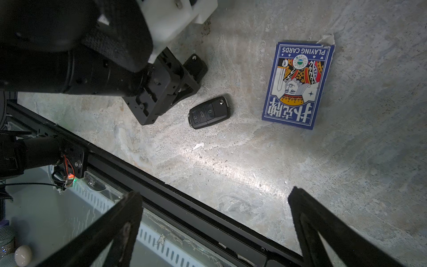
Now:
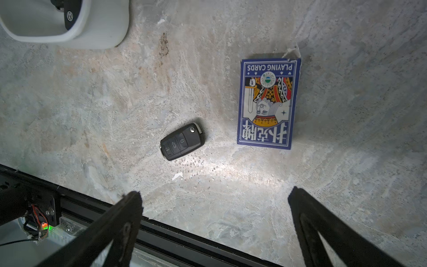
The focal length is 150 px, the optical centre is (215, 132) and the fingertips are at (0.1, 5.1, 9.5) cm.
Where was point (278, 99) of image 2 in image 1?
[307, 81]
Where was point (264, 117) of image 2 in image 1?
[291, 96]
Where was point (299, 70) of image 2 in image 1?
[331, 56]
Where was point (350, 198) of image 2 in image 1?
[366, 188]
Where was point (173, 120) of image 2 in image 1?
[203, 94]
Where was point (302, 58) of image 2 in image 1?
[335, 46]
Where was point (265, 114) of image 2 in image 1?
[293, 93]
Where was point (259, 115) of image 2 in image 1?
[287, 93]
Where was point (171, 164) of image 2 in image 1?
[195, 134]
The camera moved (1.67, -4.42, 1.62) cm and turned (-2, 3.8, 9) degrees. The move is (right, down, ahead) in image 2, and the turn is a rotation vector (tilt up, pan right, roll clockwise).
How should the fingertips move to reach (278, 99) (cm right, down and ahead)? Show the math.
In image 1: (307, 81)
Lens distortion: small
Corrected for the turn = (307, 81) rotated by (2, -3.8, -9) degrees = (286, 64)
Parallax in y = 64 − 99 = -35 px
Pixels from centre = 64 − 132 = -68 px
Depth = (focal length × move down − pixels from centre × move ahead) ÷ parallax = (150 × (-4.42) − (-68) × 1.62) ÷ (-35) = (-663 − (-110.16)) ÷ (-35) = -552.84 ÷ (-35) = 15.8 cm
Right of the camera ≈ 6.6 cm
Down from the camera ≈ -3.2 cm
Offset = (right, down, depth) − fingertips = (6.6, -3.2, 15.8) − (0.1, 5.1, 9.5) = (6.5, -8.3, 6.3) cm
Between the fingers? no
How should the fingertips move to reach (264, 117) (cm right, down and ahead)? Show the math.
In image 1: (291, 96)
Lens distortion: small
Corrected for the turn = (291, 96) rotated by (2, -3.8, -9) degrees = (273, 81)
Parallax in y = 81 − 117 = -36 px
Pixels from centre = 81 − 132 = -51 px
Depth = (focal length × move down − pixels from centre × move ahead) ÷ parallax = (150 × (-4.42) − (-51) × 1.62) ÷ (-36) = (-663 − (-82.62)) ÷ (-36) = -580.38 ÷ (-36) = 16.1 cm
Right of the camera = (x − centre x) × depth ÷ focal length = (264 − 215) × 16.1 ÷ 150 = 5.3 cm
Down from the camera = (y − centre y) × depth ÷ focal length = (117 − 132) × 16.1 ÷ 150 = -1.6 cm
Offset = (right, down, depth) − fingertips = (5.3, -1.6, 16.1) − (0.1, 5.1, 9.5) = (5.2, -6.7, 6.6) cm
Between the fingers? no
